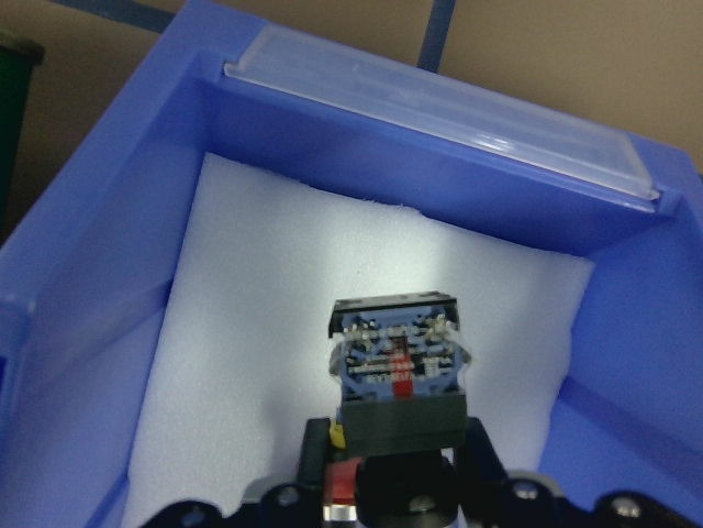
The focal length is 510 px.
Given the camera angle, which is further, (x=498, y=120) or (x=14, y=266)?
(x=498, y=120)

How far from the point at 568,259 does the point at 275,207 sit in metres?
0.128

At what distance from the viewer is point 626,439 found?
0.186 meters

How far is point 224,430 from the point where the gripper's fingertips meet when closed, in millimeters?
83

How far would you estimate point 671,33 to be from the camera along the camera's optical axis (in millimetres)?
249

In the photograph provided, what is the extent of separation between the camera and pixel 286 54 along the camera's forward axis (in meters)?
0.175

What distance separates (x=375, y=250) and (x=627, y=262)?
0.101 meters

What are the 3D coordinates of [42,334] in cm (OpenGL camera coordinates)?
(-6.4, -1.4, -10.4)

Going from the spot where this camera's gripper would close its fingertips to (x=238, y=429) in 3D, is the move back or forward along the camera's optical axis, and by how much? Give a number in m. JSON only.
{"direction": "forward", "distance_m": 0.052}

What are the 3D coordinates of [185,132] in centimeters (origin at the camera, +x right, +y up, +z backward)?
(-5.5, 4.2, -16.5)

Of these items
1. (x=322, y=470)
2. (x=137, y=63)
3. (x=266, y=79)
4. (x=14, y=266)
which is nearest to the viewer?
(x=14, y=266)

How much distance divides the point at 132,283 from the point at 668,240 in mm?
186

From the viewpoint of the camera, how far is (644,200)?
18.5 cm

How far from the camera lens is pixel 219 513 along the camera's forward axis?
0.106 m

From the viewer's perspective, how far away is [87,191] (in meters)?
0.117

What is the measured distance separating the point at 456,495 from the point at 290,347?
0.319ft

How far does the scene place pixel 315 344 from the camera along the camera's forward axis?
213mm

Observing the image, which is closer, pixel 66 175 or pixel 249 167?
pixel 66 175

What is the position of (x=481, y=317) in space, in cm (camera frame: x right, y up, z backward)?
(5.5, -2.3, -22.1)

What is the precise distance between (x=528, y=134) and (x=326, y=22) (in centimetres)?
10.9

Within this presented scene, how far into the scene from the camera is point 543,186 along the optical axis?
184mm

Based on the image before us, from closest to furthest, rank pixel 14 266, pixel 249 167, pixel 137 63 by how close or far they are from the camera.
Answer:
pixel 14 266 < pixel 249 167 < pixel 137 63

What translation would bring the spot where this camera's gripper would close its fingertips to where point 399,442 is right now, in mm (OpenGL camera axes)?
(0, 10, 25)

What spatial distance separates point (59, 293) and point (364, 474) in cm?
8.8

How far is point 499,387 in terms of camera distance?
225mm

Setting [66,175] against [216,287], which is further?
[216,287]

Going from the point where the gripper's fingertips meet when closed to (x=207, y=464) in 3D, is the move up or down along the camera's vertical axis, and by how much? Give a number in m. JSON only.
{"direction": "down", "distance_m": 0.025}
